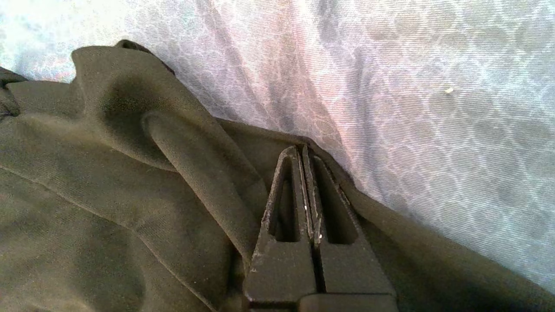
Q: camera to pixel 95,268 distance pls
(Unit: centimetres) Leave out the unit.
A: 12.1
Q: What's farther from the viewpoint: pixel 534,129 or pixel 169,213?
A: pixel 169,213
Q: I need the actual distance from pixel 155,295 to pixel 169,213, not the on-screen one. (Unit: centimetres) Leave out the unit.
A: 3.3
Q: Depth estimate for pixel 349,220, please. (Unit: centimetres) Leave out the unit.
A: 8.8
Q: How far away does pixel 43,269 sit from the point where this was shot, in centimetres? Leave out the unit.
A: 12.4
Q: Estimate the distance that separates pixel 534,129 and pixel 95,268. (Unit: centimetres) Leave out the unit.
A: 17.8
